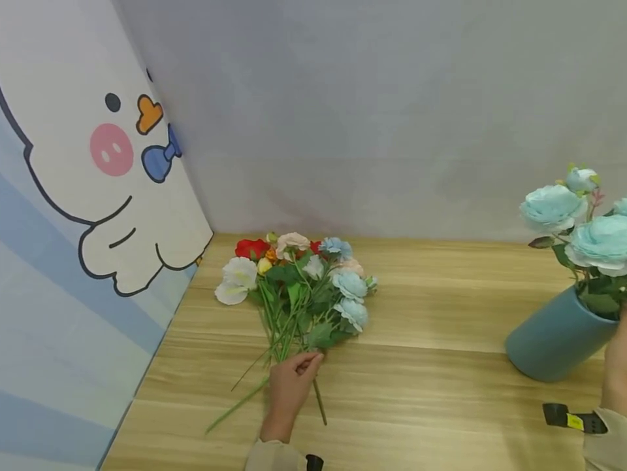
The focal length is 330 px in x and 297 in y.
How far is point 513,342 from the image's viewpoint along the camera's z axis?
53.4cm

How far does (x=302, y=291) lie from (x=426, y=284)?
0.263m

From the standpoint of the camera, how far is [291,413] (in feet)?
1.531

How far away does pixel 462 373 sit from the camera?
22.07 inches

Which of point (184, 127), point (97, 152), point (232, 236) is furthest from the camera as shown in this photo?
point (232, 236)

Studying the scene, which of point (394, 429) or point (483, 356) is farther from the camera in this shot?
point (483, 356)

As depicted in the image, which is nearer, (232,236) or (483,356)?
(483,356)

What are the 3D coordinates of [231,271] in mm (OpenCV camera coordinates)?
(-169, 82, 691)

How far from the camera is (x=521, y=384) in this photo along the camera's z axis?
542 millimetres

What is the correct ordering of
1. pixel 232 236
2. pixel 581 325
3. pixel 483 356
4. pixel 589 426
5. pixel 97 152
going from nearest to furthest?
pixel 589 426 → pixel 581 325 → pixel 97 152 → pixel 483 356 → pixel 232 236

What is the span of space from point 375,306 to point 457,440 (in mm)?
275

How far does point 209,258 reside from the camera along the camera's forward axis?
2.650ft

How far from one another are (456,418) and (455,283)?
28.4cm

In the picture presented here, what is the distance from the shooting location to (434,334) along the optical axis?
24.18 inches

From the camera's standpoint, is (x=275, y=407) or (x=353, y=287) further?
(x=353, y=287)

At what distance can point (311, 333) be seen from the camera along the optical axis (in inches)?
23.44

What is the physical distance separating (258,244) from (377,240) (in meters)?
0.287

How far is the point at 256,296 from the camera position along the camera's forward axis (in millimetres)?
702

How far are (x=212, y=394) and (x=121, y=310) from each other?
0.219 meters

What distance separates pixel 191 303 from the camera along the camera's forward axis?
71.9cm

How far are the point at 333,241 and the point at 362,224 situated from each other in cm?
13.9

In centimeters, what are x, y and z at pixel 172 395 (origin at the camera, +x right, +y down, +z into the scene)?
(-24.3, 30.5, 57.7)

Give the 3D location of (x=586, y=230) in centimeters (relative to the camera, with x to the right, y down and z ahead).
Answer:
(31.2, -0.7, 37.4)
